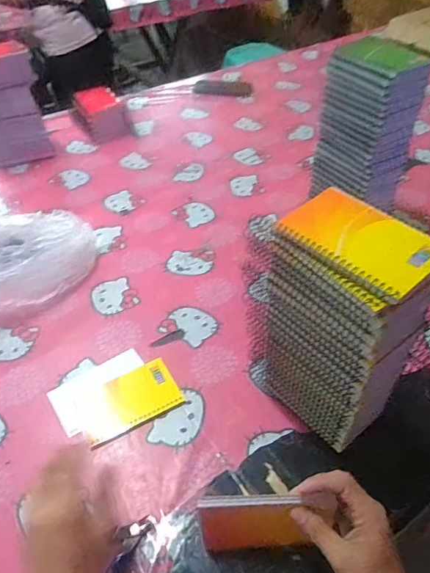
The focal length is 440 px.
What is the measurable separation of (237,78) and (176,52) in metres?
1.330

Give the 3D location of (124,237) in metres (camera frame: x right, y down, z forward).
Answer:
(-0.170, -0.090, 0.843)

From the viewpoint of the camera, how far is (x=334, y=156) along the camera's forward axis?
79.0 centimetres

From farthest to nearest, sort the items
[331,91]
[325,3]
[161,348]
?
[325,3] → [331,91] → [161,348]

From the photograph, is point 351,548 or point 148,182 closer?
point 351,548

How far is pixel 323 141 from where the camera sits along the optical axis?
795 millimetres

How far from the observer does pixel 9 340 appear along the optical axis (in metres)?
0.667

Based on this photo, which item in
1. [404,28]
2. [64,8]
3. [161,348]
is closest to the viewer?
[161,348]

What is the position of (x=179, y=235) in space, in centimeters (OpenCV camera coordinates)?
(-6.7, -9.3, 84.7)

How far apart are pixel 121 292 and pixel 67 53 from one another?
1.530 m

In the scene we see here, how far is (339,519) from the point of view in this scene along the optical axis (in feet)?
1.422

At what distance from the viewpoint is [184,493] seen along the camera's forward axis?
49.1 centimetres

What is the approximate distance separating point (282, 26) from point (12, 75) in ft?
6.213

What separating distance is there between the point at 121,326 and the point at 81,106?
0.712 meters

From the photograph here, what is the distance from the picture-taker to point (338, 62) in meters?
0.688

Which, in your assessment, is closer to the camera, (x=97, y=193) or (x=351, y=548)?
(x=351, y=548)

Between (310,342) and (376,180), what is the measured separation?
41.5 centimetres

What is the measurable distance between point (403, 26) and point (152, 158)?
105.0 cm

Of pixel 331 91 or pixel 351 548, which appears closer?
pixel 351 548

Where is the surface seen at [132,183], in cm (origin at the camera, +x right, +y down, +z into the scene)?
(-18.1, -22.4, 98.9)

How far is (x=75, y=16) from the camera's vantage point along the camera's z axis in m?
1.800

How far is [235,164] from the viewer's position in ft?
3.443

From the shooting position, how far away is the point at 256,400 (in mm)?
579
